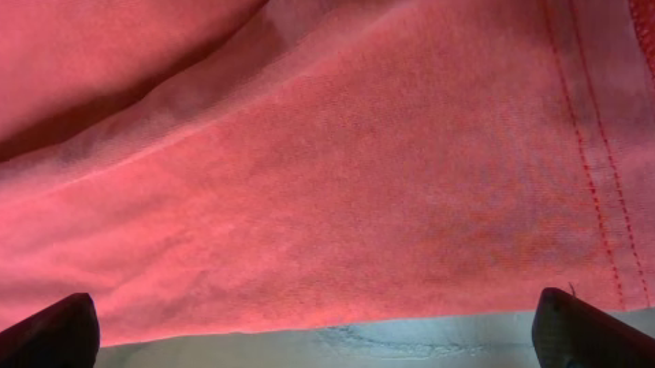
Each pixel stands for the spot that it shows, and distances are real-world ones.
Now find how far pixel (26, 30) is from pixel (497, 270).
18.7cm.
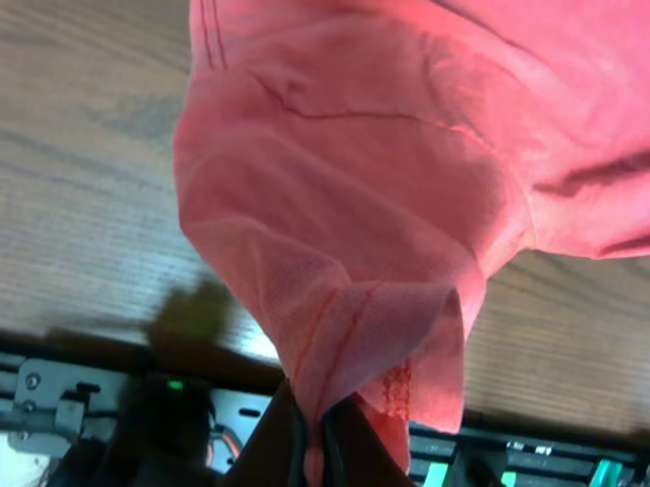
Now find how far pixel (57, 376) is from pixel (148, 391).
6.0cm.
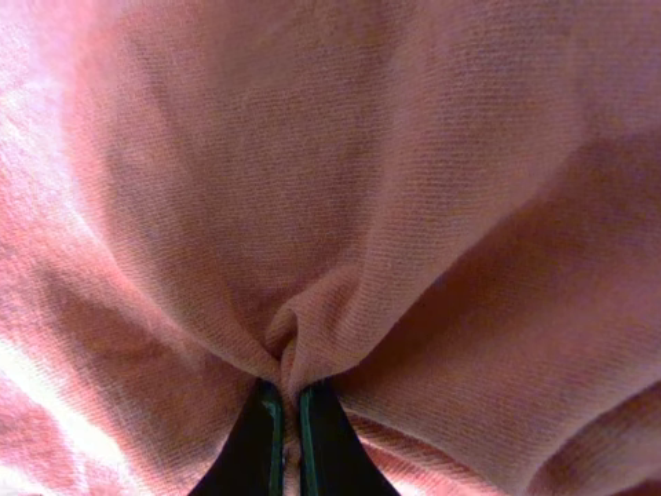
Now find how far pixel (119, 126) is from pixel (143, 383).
5.6cm.
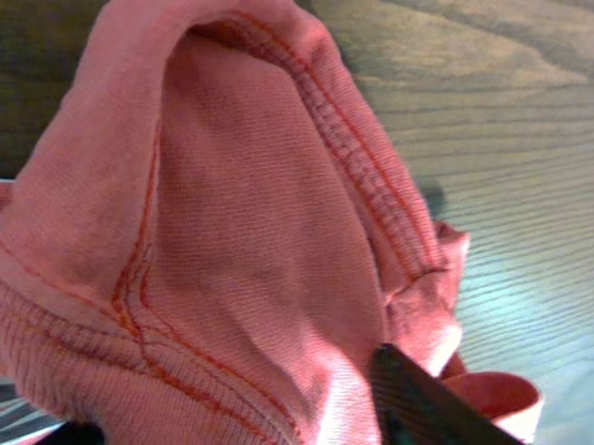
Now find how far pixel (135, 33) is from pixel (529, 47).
13.8cm.
